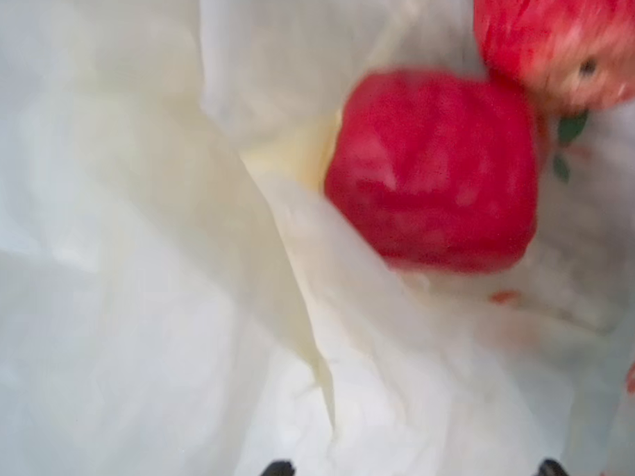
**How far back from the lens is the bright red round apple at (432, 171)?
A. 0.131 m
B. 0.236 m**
A

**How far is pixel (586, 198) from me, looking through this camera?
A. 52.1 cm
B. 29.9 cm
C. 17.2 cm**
C

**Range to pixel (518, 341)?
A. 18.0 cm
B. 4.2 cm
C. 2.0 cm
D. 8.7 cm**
A

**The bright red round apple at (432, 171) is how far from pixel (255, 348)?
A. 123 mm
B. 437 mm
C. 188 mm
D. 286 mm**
A

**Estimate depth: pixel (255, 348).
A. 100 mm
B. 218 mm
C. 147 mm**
B

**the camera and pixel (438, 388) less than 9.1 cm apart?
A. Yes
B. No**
B

